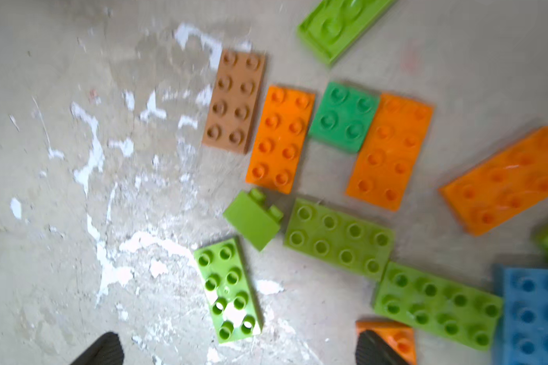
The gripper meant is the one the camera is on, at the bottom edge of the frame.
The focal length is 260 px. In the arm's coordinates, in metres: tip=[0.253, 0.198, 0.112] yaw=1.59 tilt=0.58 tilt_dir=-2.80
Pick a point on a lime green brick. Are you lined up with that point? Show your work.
Lime green brick: pixel (457, 312)
Spot straight below the gripper: (264, 283)
Error right in the image ≈ 0.115 m
Error up in the image ≈ -0.007 m
Image right, in the arm's axes = (cos(yaw), sin(yaw)) = (cos(1.59), sin(1.59)) = (-0.019, 1.000)
Image up, in the arm's axes = (-sin(yaw), cos(yaw)) = (-1.000, -0.019)
Move = error right * image right + error up * image up = 0.115 * (-0.019, 1.000) + (-0.007) * (-1.000, -0.019) = (0.005, 0.115) m
Target = tip + move = (0.253, 0.198) + (0.005, 0.115) = (0.258, 0.313) m
Length of the move = sqrt(0.005^2 + 0.115^2) = 0.115 m
Lined up (within 0.02 m)? 0.115 >= 0.02, so no
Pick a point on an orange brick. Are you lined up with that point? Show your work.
Orange brick: pixel (527, 172)
Spot straight below the gripper: (264, 283)
Error right in the image ≈ 0.149 m
Error up in the image ≈ 0.068 m
Image right, in the arm's axes = (cos(yaw), sin(yaw)) = (cos(1.59), sin(1.59)) = (-0.019, 1.000)
Image up, in the arm's axes = (-sin(yaw), cos(yaw)) = (-1.000, -0.019)
Move = error right * image right + error up * image up = 0.149 * (-0.019, 1.000) + 0.068 * (-1.000, -0.019) = (-0.071, 0.148) m
Target = tip + move = (0.253, 0.198) + (-0.071, 0.148) = (0.182, 0.346) m
Length of the move = sqrt((-0.071)^2 + 0.148^2) = 0.164 m
Lined up (within 0.02 m)? 0.164 >= 0.02, so no
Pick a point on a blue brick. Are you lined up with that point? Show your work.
Blue brick: pixel (532, 344)
Spot straight below the gripper: (264, 283)
Error right in the image ≈ 0.151 m
Error up in the image ≈ -0.022 m
Image right, in the arm's axes = (cos(yaw), sin(yaw)) = (cos(1.59), sin(1.59)) = (-0.019, 1.000)
Image up, in the arm's axes = (-sin(yaw), cos(yaw)) = (-1.000, -0.019)
Move = error right * image right + error up * image up = 0.151 * (-0.019, 1.000) + (-0.022) * (-1.000, -0.019) = (0.019, 0.151) m
Target = tip + move = (0.253, 0.198) + (0.019, 0.151) = (0.272, 0.349) m
Length of the move = sqrt(0.019^2 + 0.151^2) = 0.152 m
Lined up (within 0.02 m)? 0.152 >= 0.02, so no
